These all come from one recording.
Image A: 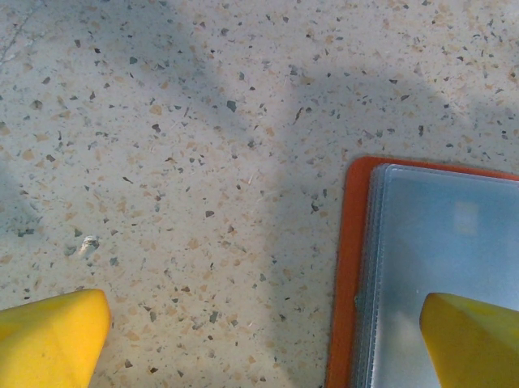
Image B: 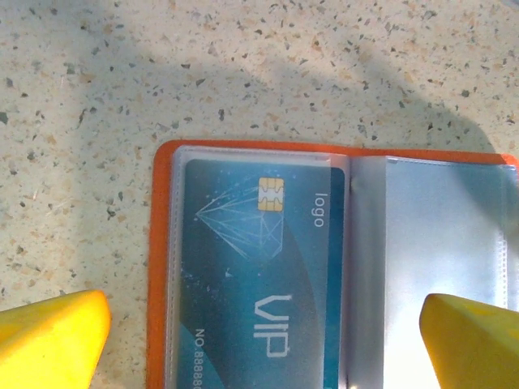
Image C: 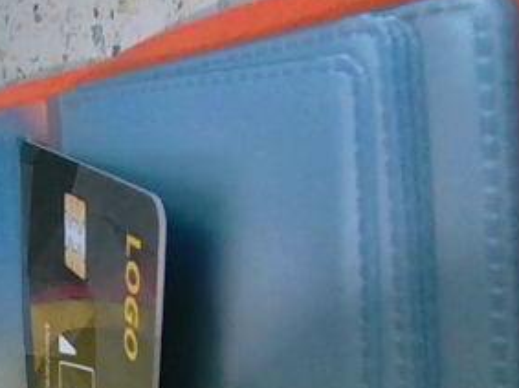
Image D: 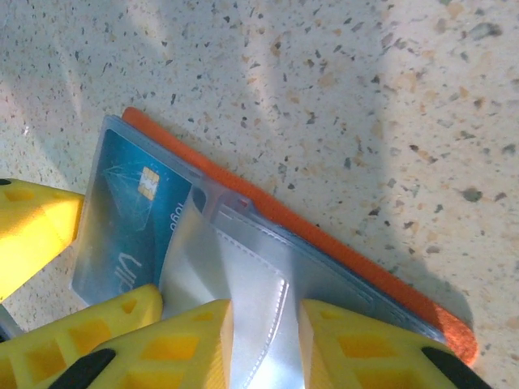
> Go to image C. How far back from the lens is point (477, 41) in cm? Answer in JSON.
{"answer_cm": 6.6}
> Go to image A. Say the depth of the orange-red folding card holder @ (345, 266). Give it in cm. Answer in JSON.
{"answer_cm": 11.2}
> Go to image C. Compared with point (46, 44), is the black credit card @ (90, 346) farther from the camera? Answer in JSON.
{"answer": false}
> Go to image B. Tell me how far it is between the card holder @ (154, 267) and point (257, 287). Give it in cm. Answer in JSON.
{"answer_cm": 3.6}
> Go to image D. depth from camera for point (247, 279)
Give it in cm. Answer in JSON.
{"answer_cm": 9.8}
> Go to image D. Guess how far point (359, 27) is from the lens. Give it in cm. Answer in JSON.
{"answer_cm": 8.4}
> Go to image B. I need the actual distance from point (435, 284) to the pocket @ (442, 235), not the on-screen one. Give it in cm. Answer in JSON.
{"answer_cm": 1.8}
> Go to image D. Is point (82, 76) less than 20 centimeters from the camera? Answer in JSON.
{"answer": true}
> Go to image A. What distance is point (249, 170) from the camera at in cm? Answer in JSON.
{"answer_cm": 11.3}
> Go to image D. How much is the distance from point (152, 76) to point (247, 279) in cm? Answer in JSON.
{"answer_cm": 9.1}
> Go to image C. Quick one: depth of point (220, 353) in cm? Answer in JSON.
{"answer_cm": 8.7}
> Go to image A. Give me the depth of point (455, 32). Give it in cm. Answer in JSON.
{"answer_cm": 12.7}
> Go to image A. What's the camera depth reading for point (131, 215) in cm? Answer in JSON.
{"answer_cm": 10.8}
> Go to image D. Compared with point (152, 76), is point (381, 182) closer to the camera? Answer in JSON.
{"answer": true}
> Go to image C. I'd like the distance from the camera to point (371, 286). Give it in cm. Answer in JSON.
{"answer_cm": 7.2}
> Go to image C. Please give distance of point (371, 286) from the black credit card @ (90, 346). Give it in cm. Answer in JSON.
{"answer_cm": 4.5}
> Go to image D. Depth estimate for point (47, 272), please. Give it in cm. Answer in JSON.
{"answer_cm": 19.5}
